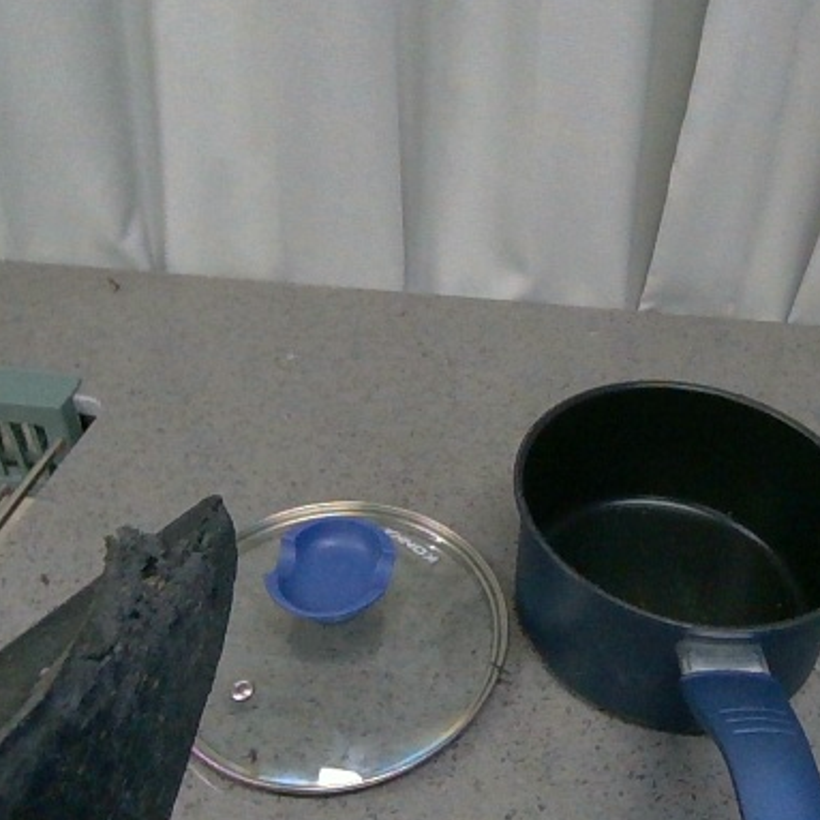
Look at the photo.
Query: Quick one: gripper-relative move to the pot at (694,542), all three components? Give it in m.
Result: 0.097 to the right, then 0.258 down, then 0.292 forward
